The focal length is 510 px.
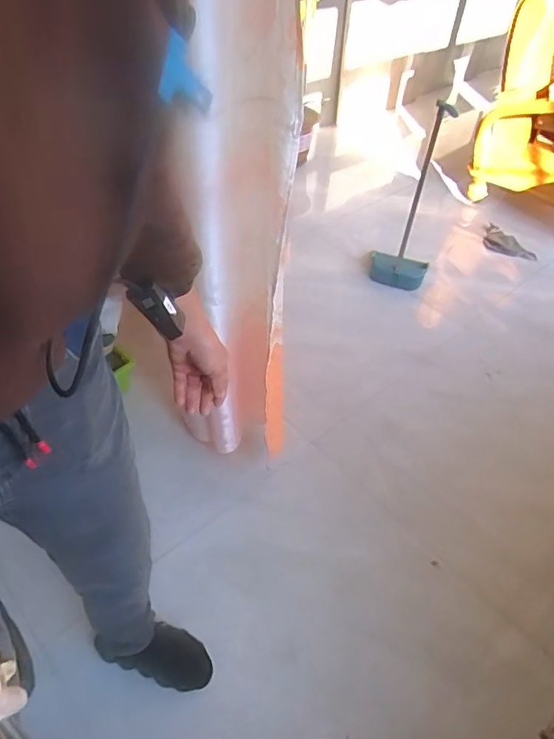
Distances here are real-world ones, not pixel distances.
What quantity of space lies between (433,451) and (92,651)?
960mm

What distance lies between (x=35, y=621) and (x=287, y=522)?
0.572m

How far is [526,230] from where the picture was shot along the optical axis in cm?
203.0

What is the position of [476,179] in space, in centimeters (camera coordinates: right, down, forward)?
(84.8, -81.0, 218.0)

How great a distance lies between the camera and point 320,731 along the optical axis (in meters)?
0.955

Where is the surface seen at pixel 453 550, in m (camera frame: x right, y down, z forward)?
(0.421, 0.432, 1.219)

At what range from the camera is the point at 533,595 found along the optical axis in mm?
1169

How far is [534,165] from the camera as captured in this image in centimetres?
203.5

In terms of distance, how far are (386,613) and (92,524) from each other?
2.515 feet

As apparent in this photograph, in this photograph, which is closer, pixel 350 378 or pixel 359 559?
pixel 359 559

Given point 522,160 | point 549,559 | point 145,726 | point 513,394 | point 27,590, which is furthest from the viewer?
point 522,160

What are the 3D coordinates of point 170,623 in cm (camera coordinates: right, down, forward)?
(-22.2, 52.7, 106.3)

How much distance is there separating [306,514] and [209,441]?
0.977ft

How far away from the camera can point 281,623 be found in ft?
3.562

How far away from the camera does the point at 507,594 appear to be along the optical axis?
115.8cm

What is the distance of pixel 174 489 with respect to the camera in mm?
1259

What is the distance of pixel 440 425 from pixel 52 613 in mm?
1094

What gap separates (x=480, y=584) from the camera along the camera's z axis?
1.164 meters

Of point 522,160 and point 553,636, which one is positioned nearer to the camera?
point 553,636

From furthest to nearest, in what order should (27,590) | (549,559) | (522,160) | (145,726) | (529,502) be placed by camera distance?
(522,160), (529,502), (549,559), (27,590), (145,726)

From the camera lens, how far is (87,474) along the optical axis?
1.820 feet

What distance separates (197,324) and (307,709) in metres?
0.809

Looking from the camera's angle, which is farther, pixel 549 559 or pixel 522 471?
pixel 522 471
